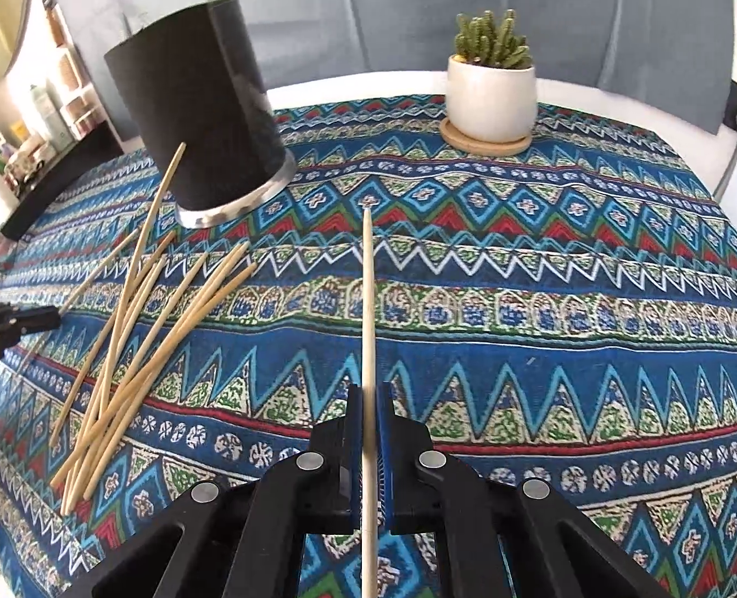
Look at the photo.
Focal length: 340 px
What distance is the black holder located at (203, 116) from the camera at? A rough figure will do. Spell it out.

One hundred eighty-four millimetres

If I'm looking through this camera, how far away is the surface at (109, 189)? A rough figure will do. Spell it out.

Three hundred sixty-eight millimetres

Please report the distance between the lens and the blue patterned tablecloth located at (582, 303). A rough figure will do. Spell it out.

One hundred fifty-three millimetres

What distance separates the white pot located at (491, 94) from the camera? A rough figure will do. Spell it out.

Two hundred seven millimetres

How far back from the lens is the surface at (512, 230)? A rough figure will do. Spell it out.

One hundred ninety-two millimetres

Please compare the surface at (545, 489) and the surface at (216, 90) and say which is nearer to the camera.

The surface at (545, 489)

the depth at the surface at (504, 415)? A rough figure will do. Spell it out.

One hundred twenty-eight millimetres

